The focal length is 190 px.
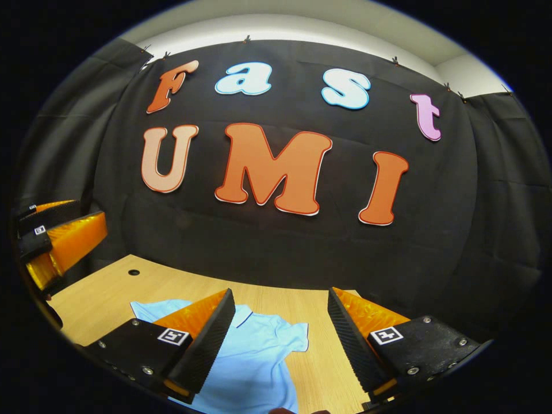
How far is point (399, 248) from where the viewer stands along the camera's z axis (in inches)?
23.51

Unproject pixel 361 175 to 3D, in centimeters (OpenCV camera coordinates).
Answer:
(28.9, -12.4, 56.7)

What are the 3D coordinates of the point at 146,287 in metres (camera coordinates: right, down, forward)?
(-0.459, 0.318, 0.470)

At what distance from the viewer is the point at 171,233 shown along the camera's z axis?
645 millimetres

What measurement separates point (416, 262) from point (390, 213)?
0.945 ft

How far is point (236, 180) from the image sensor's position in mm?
585

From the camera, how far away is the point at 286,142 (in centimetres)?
56.2

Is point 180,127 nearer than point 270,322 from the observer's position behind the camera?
No

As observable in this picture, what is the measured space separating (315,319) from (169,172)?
2.542 feet

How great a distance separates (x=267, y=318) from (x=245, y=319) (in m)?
0.066

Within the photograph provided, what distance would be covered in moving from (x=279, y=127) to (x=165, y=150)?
0.448 m

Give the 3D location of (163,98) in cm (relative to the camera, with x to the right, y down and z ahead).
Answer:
(-50.4, -55.8, 56.8)

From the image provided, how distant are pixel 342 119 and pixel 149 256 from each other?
100.7cm

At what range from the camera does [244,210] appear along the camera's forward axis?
0.605m

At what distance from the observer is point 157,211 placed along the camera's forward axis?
2.078ft

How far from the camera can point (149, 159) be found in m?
0.604

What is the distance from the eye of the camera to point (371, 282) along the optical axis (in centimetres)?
65.0

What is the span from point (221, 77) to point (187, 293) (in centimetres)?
93.0

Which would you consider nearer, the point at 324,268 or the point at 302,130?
the point at 302,130

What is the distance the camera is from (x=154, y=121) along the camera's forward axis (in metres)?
0.584
